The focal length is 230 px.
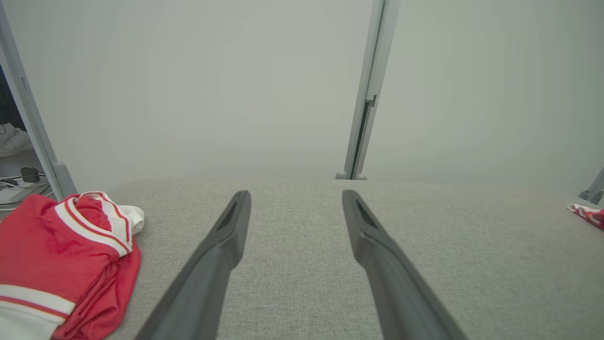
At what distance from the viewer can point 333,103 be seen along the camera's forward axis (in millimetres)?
714

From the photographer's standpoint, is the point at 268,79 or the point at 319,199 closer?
the point at 319,199

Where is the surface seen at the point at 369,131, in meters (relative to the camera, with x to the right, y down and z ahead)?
(0.217, -0.158, 0.749)

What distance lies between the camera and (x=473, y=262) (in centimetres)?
28.2

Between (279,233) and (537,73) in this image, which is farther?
(537,73)

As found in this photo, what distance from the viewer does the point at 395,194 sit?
1.449 feet

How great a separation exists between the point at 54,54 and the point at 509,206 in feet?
3.810

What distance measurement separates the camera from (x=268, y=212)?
352 millimetres

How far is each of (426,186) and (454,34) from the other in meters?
0.467

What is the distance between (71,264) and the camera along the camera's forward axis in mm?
199

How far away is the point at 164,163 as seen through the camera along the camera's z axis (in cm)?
76.7

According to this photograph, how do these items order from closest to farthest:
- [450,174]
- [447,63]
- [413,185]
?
[413,185] → [447,63] → [450,174]

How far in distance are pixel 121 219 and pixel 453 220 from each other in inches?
18.21

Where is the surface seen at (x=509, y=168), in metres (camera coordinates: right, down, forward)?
(0.774, -0.043, 0.837)

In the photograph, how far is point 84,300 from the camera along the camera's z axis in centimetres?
18.3

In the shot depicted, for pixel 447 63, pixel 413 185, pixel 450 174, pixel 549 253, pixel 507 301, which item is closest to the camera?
pixel 507 301

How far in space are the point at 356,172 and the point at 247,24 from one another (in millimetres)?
556

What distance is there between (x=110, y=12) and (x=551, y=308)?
100.7cm

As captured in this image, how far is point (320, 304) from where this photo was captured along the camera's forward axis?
224 mm

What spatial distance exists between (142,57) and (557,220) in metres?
1.013

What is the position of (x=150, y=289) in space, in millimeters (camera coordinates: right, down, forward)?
(-152, 110, 226)

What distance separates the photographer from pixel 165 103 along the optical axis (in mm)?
680
